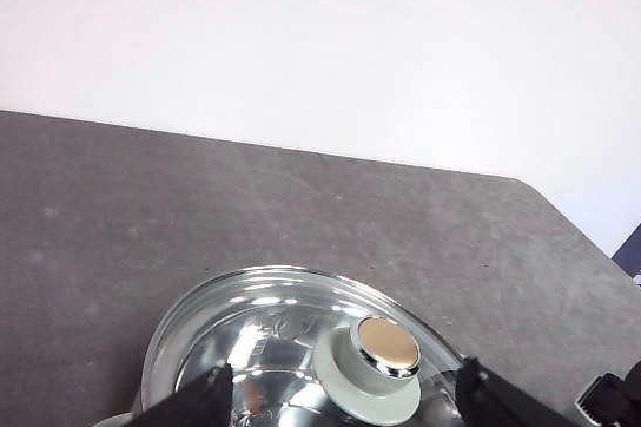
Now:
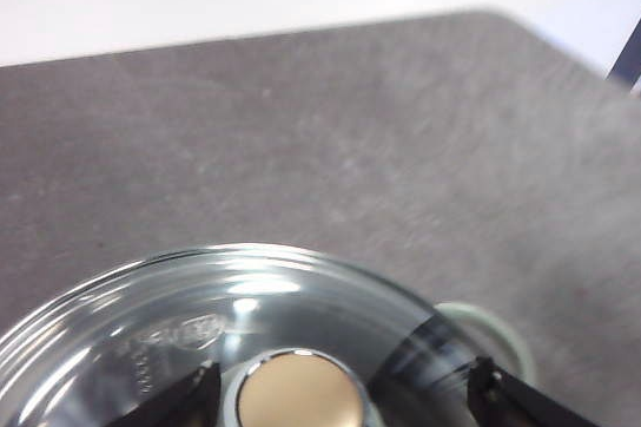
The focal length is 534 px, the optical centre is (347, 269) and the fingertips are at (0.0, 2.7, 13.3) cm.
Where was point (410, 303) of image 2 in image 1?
[437, 345]
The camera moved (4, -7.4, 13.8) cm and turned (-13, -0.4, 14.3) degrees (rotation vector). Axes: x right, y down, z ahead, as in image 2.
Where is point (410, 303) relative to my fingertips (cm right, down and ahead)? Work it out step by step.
Match in image 1: (437, 345)
Lens distortion: small
Without the rotation = (437, 345) rotated by (13, 0.4, -14.3) degrees = (442, 199)
Parallax in y = 199 − 303 = -104 px
Pixels from centre = 199 − 269 = -70 px
Depth = (focal length × move down − pixels from centre × move ahead) ÷ parallax = (534 × (-7.4) − (-70) × 13.8) ÷ (-104) = (-3951.6 − (-966)) ÷ (-104) = -2985.6 ÷ (-104) = 28.7 cm
Right of the camera = (x − centre x) × depth ÷ focal length = (410 − 347) × 28.7 ÷ 534 = 3.4 cm
Down from the camera = (y − centre y) × depth ÷ focal length = (303 − 269) × 28.7 ÷ 534 = 1.8 cm
From the fingertips = (right, down, depth) − fingertips = (3.4, 1.8, 28.7) − (0.0, 2.7, 13.3) = (3.4, -0.9, 15.4) cm
If I closed now, would that point be between the fingertips? no
